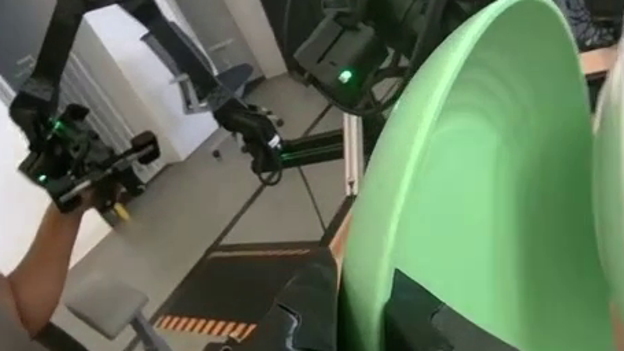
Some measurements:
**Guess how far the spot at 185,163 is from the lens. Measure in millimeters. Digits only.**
3865

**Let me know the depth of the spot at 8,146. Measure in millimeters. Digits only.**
2905

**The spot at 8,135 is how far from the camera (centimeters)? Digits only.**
292

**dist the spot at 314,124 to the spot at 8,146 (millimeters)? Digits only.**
2010

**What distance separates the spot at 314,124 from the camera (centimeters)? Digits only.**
313

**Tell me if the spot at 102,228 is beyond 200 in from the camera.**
no

